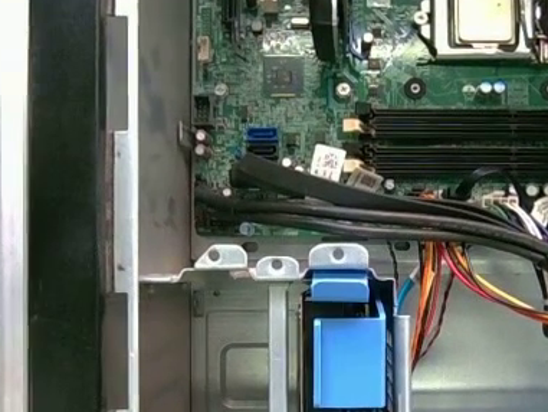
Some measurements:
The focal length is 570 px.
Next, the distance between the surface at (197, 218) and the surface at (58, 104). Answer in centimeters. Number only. 15.3
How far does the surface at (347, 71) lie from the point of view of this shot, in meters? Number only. 0.316
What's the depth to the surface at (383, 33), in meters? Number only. 0.317
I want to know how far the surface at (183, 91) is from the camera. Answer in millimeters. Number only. 308
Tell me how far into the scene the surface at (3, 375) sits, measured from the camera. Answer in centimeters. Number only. 33.6
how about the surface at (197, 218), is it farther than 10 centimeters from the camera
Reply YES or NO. YES
